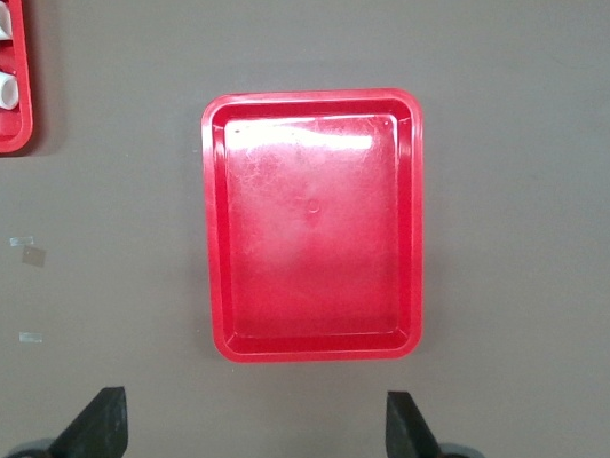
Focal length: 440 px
Does the gap between the lens and the tray at <316, 224> exceed 30 cm?
Answer:
yes
Need depth of the spot at <158, 266> from the camera. Answer in cm. Use a full sentence.
Answer:
The spot at <158, 266> appears at a camera distance of 57.1 cm.
If you measured straight from the spot at <348, 10> to the tray at <316, 224> with a ruler, what would you get, in cm? Use a full sentence.
Answer:
The Euclidean distance from the spot at <348, 10> to the tray at <316, 224> measures 26.4 cm.
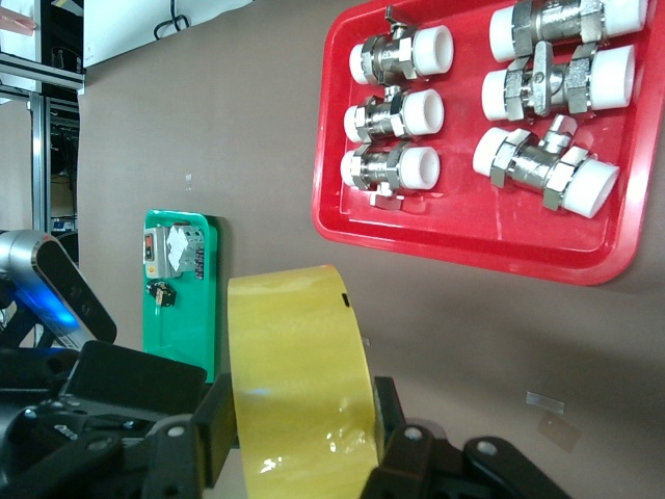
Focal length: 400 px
Does the gap between the lens and the tape at <296, 353> exceed 20 cm?
Answer:
no
Need depth of the spot at <155, 289> from the camera. Answer in cm. Use a full sentence.
Answer:
The spot at <155, 289> appears at a camera distance of 79.8 cm.
If you measured straight from the spot at <278, 46> to the spot at <405, 363> with a ruler, what would you get, in cm? Use a full sentence.
Answer:
The Euclidean distance from the spot at <278, 46> to the spot at <405, 363> measures 46.3 cm.
